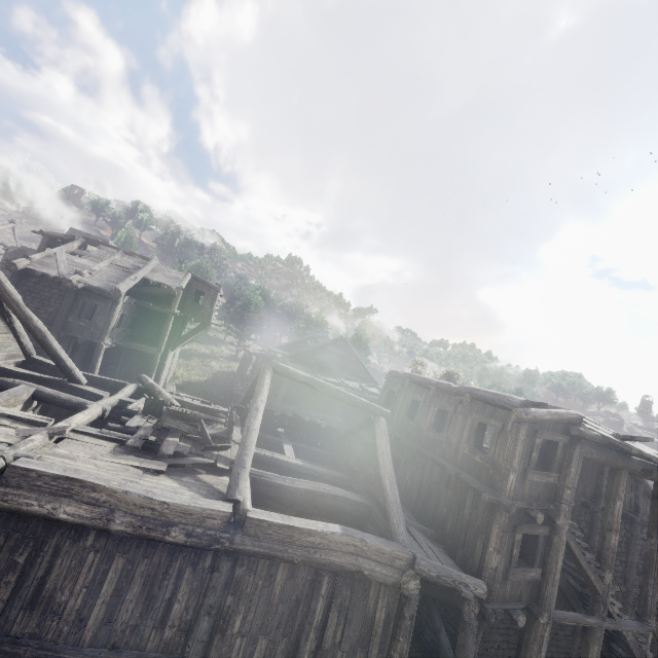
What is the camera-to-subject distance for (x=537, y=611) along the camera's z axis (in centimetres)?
959

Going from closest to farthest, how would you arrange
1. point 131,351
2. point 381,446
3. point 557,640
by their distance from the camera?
point 381,446 < point 557,640 < point 131,351

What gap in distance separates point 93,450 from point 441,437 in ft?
36.9

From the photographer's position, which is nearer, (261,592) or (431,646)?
(261,592)

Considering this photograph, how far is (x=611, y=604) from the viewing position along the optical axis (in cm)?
1052

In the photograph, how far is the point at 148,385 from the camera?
1474 cm

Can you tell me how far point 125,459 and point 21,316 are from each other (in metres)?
6.88

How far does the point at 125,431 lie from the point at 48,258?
1513 cm

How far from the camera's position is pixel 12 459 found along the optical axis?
6551 millimetres

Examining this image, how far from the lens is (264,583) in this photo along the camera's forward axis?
24.1 feet

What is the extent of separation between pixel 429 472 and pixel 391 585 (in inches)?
212

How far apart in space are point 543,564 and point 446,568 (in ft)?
12.7

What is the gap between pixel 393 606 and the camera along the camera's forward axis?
8.07m

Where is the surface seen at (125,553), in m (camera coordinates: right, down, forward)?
(-4.15, 4.59, 6.72)

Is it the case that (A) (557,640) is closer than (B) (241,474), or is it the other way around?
(B) (241,474)

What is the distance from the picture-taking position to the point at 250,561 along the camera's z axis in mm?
7328

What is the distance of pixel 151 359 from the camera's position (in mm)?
23469

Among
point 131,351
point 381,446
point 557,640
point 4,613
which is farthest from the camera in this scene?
point 131,351

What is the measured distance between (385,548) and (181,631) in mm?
4710

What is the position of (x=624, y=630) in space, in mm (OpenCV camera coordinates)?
(9525, 9724, 10602)

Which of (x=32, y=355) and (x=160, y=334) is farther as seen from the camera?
(x=160, y=334)

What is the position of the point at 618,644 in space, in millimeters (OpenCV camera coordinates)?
(10680, 11628, 12141)

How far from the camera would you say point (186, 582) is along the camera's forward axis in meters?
6.95
